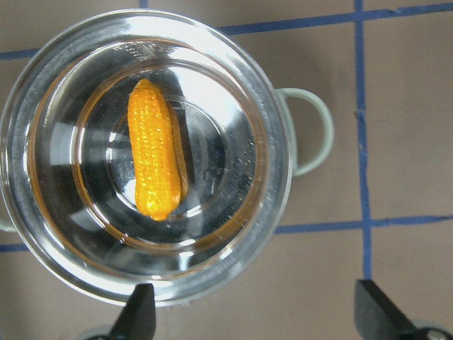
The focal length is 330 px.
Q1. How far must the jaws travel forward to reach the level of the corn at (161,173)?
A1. Estimated 15.9 cm.

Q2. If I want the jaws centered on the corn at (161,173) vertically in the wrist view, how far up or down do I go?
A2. Around 4.1 cm up, I think.

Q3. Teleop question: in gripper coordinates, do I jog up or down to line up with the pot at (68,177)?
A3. It's up in the gripper's frame.

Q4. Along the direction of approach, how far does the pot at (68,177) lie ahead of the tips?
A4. That'd be 15.8 cm.

